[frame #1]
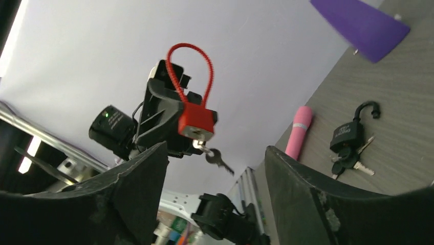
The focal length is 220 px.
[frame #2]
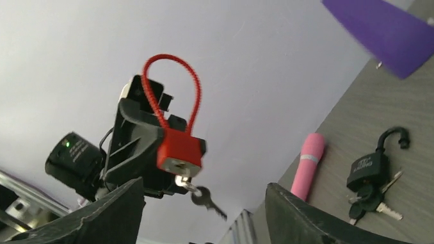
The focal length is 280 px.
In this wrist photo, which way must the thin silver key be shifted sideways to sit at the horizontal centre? Left
